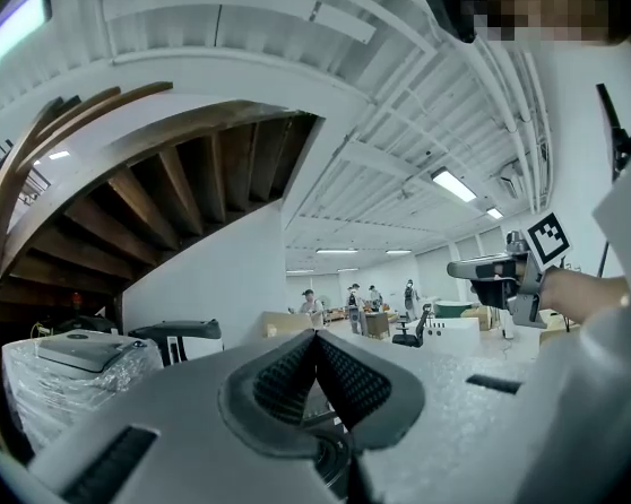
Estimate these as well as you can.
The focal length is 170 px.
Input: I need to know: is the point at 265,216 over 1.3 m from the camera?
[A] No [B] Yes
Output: [B] Yes
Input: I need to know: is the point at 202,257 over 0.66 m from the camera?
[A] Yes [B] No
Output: [A] Yes
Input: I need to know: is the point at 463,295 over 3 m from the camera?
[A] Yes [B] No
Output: [A] Yes
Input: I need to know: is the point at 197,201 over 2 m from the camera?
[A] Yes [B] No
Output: [B] No
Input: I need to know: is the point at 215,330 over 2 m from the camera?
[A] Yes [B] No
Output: [B] No
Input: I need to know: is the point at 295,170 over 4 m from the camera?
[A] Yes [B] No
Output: [B] No
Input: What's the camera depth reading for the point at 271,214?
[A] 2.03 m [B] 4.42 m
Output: [A] 2.03 m
